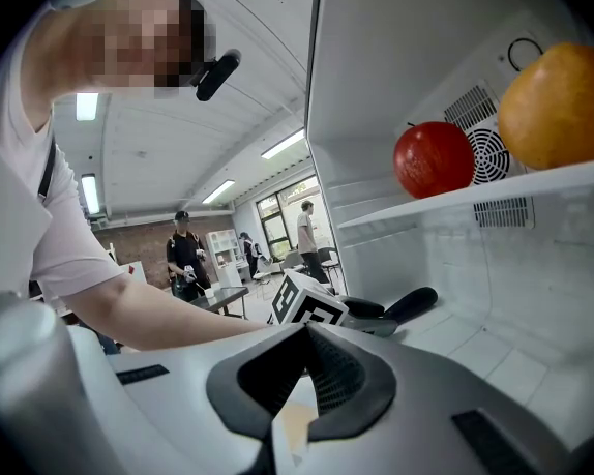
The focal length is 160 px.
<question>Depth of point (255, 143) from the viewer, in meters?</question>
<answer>2.339 m.</answer>
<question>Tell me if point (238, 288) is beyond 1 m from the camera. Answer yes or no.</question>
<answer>Yes.</answer>
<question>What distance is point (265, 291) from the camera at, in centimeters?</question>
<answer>310.0 cm.</answer>
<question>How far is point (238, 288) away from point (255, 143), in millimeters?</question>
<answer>2218 mm.</answer>
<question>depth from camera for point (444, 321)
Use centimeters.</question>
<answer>18.4 cm.</answer>
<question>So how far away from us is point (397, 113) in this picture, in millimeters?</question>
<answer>217 mm.</answer>
